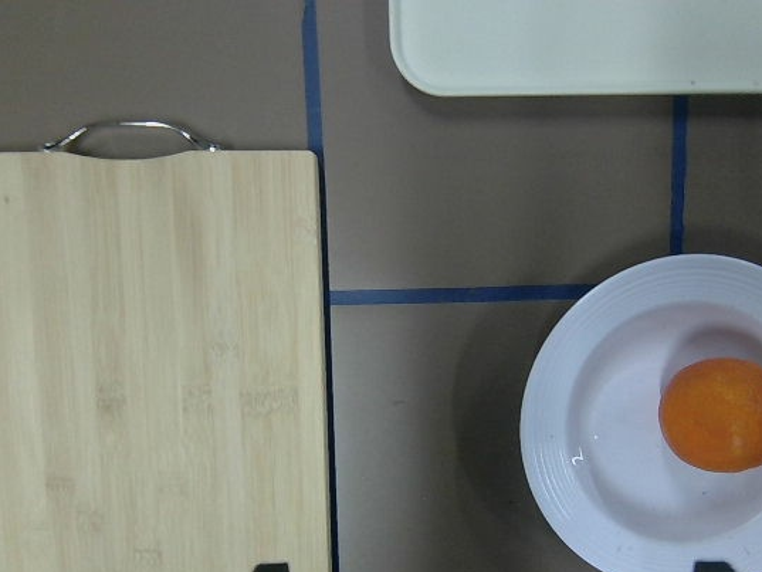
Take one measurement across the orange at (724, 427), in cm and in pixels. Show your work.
True size ≈ 7.0 cm
Endpoints: (724, 358), (724, 471)
Size in the image = 471 - 358 = 113 px
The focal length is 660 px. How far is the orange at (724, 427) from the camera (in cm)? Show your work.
Depth = focal length * true size / size in the image = 660 * 7.0 / 113 = 40.9 cm
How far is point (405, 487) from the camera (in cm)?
45.9
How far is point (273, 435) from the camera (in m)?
0.441
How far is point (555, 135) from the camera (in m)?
0.434
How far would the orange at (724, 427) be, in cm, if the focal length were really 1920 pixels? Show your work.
Depth = focal length * true size / size in the image = 1920 * 7.0 / 113 = 118.9 cm
